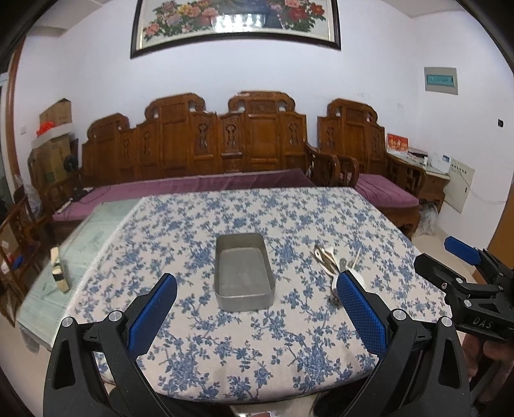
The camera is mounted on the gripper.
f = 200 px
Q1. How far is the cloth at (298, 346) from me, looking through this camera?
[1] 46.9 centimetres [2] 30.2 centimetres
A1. 2

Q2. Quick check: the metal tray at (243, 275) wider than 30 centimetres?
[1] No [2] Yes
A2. 1

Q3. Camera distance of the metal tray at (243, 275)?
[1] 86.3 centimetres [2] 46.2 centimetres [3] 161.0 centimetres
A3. 2

